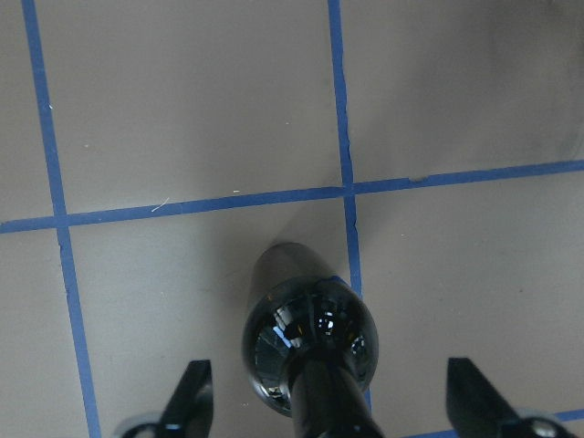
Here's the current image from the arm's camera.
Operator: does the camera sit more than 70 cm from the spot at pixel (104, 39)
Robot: no
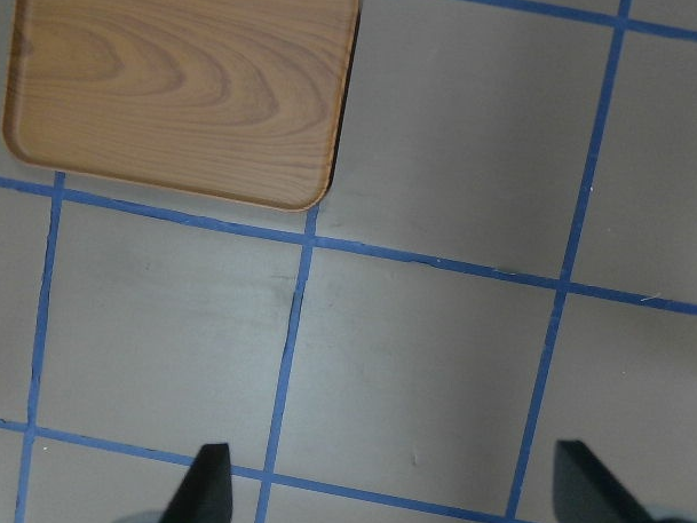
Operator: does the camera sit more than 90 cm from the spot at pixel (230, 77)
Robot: no
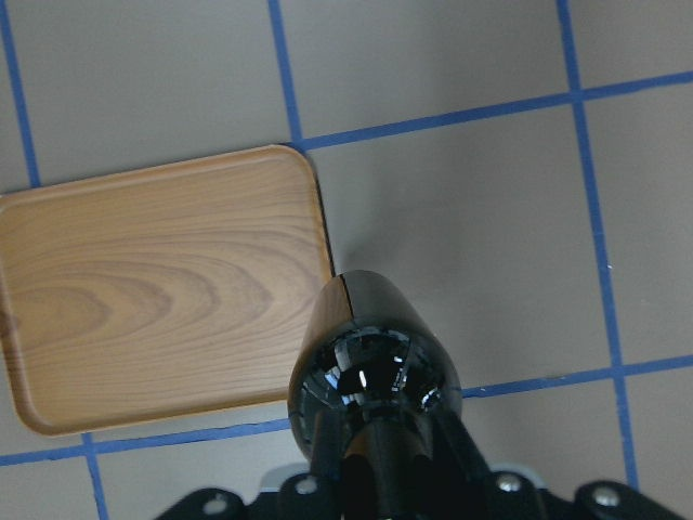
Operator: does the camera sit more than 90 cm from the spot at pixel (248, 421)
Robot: no
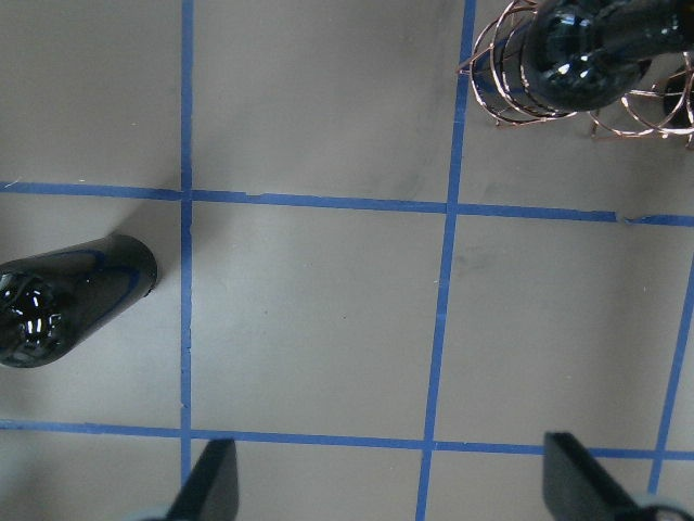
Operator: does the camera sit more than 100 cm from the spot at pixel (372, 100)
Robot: no
